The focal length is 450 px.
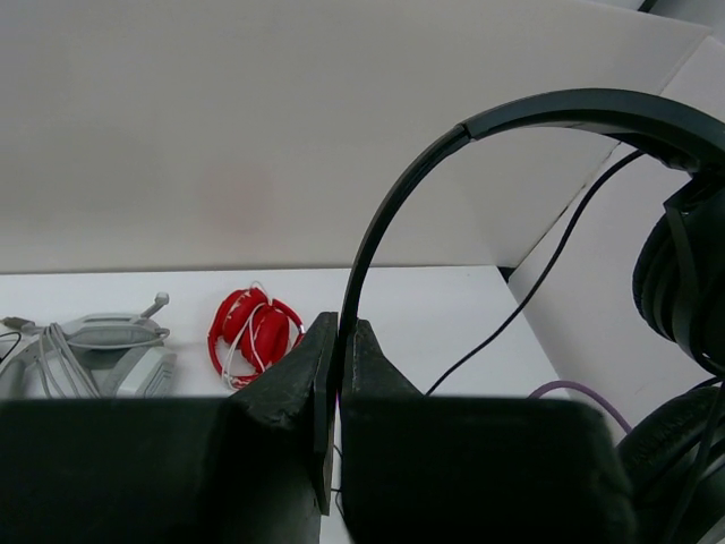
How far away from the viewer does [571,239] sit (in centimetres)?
89.1

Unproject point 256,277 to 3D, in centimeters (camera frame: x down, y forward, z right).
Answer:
(0.2, 79.4, -18.9)

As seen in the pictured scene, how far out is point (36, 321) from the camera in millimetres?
624

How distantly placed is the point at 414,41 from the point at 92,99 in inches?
14.68

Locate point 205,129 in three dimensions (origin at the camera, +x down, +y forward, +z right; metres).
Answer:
(-0.183, 0.553, -0.196)

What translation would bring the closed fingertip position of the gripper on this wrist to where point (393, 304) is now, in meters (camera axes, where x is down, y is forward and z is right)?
(0.037, 0.706, 0.066)

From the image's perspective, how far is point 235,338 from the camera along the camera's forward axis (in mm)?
653

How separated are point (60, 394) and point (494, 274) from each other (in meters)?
0.829

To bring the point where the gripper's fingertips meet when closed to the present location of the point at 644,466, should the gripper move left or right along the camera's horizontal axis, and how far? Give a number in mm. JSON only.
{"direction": "right", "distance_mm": 99}

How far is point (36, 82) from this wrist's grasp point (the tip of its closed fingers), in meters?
0.503

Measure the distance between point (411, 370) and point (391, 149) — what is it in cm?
37.3

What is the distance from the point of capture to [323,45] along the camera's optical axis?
1.658 ft

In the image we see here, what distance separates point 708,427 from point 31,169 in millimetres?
670

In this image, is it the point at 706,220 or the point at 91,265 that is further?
the point at 91,265

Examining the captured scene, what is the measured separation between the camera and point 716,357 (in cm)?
13.3

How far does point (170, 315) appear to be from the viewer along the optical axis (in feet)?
2.278

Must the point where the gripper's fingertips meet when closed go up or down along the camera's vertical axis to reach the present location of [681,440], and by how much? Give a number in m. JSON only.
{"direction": "down", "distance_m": 0.036}

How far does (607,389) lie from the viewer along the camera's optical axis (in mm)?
832

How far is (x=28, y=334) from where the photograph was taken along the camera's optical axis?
1.916 feet

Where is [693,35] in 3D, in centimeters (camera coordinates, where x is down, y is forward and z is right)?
(-34.4, 63.1, 47.4)

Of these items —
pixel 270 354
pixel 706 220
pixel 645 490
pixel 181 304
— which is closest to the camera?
pixel 706 220

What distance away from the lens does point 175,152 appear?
567mm

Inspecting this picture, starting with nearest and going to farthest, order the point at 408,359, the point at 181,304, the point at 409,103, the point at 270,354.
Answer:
the point at 409,103
the point at 270,354
the point at 181,304
the point at 408,359

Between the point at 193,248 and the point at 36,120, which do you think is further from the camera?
the point at 193,248

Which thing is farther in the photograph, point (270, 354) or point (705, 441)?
point (270, 354)

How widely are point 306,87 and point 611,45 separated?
426mm

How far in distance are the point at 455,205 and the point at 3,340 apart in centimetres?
71.6
